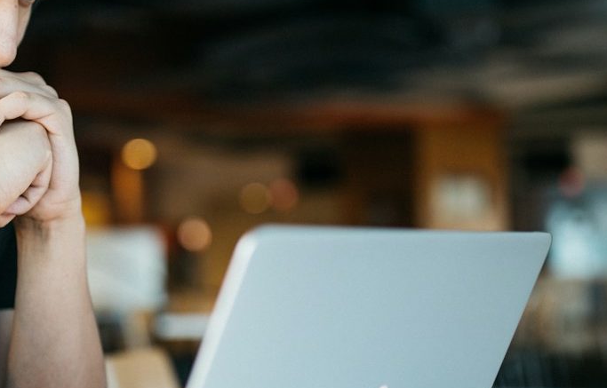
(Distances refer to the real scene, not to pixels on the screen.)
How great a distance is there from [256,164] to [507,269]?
62.5 feet

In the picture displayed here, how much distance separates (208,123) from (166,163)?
5.18 metres

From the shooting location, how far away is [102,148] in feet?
49.6

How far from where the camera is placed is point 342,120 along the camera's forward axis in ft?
47.2

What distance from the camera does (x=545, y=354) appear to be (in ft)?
32.1

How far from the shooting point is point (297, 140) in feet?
58.1

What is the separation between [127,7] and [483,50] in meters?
3.27

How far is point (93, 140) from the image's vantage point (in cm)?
1428

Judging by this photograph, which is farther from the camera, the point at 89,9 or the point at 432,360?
the point at 89,9

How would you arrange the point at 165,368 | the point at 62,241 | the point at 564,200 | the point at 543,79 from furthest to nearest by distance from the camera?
1. the point at 564,200
2. the point at 543,79
3. the point at 165,368
4. the point at 62,241

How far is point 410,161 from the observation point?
49.2ft

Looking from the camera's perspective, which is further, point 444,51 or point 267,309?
point 444,51

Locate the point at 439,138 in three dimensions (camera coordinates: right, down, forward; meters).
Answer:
(1.81, -0.75, 14.92)

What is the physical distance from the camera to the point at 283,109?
13.2m

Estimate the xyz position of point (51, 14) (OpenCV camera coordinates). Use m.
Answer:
(-1.62, -1.16, 6.86)

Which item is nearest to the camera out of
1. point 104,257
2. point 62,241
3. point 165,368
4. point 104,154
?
point 62,241

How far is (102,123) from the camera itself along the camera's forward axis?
1295 cm

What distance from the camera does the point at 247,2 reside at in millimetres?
8479

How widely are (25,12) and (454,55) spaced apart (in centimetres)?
892

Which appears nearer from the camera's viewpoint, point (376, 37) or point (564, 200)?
point (376, 37)

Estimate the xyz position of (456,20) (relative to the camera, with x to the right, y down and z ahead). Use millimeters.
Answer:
(1165, -1337, 8580)

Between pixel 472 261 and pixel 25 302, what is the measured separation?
595 millimetres

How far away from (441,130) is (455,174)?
0.63 metres
